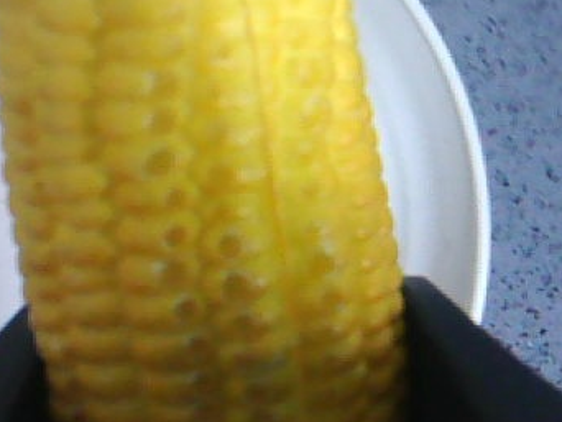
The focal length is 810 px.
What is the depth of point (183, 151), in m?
0.087
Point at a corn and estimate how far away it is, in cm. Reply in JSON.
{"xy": [201, 207], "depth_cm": 8.8}
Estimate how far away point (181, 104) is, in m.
0.086
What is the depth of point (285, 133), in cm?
8.9
